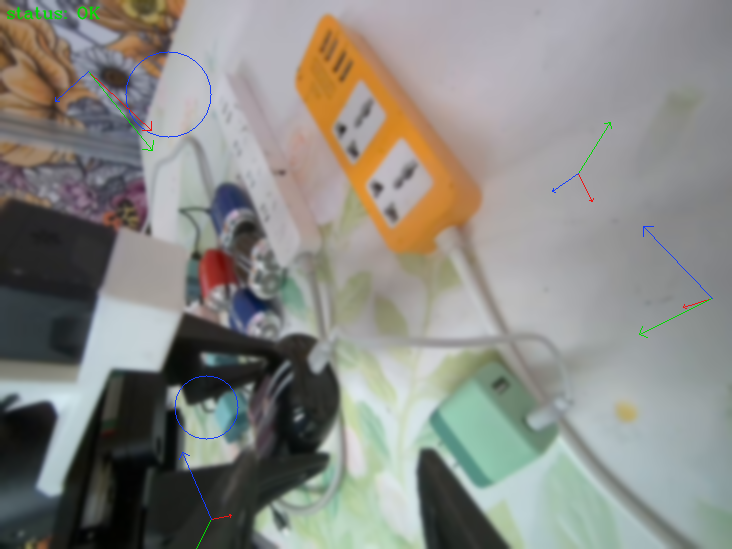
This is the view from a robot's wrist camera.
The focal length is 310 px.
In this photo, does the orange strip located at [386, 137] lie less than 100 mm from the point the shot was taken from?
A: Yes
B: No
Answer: B
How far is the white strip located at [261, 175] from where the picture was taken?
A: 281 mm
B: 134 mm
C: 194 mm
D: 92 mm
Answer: A
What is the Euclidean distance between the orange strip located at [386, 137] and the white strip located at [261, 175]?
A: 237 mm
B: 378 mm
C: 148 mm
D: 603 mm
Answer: C
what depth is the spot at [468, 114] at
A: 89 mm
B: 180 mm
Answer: B
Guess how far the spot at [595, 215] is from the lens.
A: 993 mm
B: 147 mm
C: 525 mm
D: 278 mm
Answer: B
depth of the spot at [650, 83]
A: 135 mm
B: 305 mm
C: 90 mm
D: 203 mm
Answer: A
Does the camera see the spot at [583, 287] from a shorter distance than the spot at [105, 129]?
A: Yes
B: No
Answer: A
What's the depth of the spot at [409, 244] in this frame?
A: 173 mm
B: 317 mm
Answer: A
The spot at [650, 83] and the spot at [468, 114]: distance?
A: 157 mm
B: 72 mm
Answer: B
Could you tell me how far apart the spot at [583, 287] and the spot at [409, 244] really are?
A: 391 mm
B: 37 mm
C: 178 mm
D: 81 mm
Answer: D
